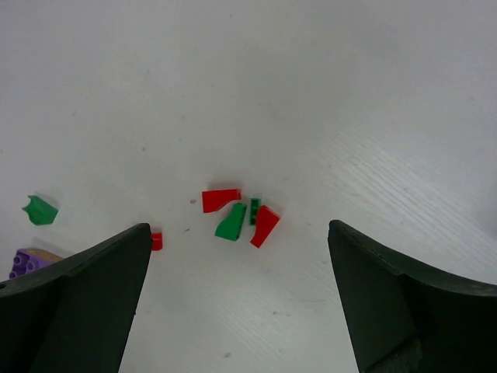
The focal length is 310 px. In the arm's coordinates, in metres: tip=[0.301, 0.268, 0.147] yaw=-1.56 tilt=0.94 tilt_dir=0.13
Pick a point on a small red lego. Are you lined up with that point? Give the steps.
Small red lego: pixel (158, 238)
Where the gripper would land if it went straight down: (265, 218)
Gap right in the image ≈ -0.102 m
Gap up in the image ≈ -0.019 m
Image right, in the arm's axes = (cos(yaw), sin(yaw)) = (cos(-1.56), sin(-1.56)) = (0.011, -1.000)
Image up, in the arm's axes = (-sin(yaw), cos(yaw)) = (1.000, 0.011)
Move = gap right × image right + gap up × image up = -0.102 × (0.011, -1.000) + (-0.019) × (1.000, 0.011) = (-0.020, 0.102) m
New position = tip + move = (0.301, 0.268) + (-0.020, 0.102) = (0.281, 0.370) m
Length of the move = √((-0.020)² + 0.102²) = 0.104 m
Lined up (within 0.02 m)? 0.104 ≥ 0.02, so no
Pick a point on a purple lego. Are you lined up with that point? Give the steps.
Purple lego: pixel (28, 259)
Where the gripper would land if it went straight down: (265, 218)
Gap right in the image ≈ -0.233 m
Gap up in the image ≈ -0.039 m
Image right, in the arm's axes = (cos(yaw), sin(yaw)) = (cos(-1.56), sin(-1.56)) = (0.011, -1.000)
Image up, in the arm's axes = (-sin(yaw), cos(yaw)) = (1.000, 0.011)
Move = gap right × image right + gap up × image up = -0.233 × (0.011, -1.000) + (-0.039) × (1.000, 0.011) = (-0.042, 0.233) m
New position = tip + move = (0.301, 0.268) + (-0.042, 0.233) = (0.259, 0.501) m
Length of the move = √((-0.042)² + 0.233²) = 0.237 m
Lined up (within 0.02 m)? 0.237 ≥ 0.02, so no
